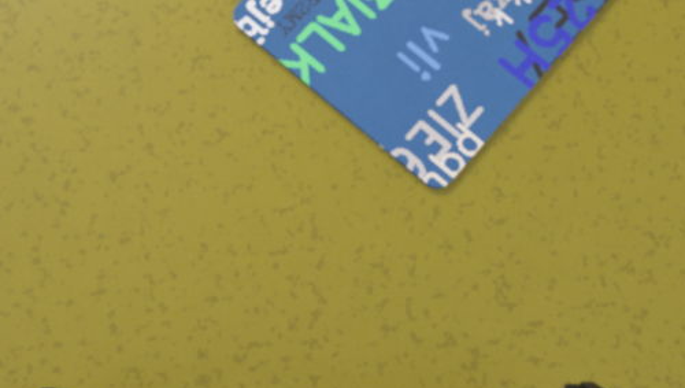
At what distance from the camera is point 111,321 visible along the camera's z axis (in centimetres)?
14.6

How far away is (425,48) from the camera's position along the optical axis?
165 millimetres

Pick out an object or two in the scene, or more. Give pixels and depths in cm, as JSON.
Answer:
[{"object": "card", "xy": [440, 17], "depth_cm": 16.8}]

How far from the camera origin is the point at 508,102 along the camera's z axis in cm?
16.4

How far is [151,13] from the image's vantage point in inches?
6.41

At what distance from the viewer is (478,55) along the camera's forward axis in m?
0.166

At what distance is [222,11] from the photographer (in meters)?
0.164

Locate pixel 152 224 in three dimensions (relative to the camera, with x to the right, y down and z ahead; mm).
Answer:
(-35, 6, 151)

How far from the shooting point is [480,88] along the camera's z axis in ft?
0.539

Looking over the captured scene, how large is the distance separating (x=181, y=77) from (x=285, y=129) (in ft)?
0.074

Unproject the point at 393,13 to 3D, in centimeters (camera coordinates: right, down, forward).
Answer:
(1.0, -3.6, 16.7)

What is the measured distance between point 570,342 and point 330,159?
0.183 ft

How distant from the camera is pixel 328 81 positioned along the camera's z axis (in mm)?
162
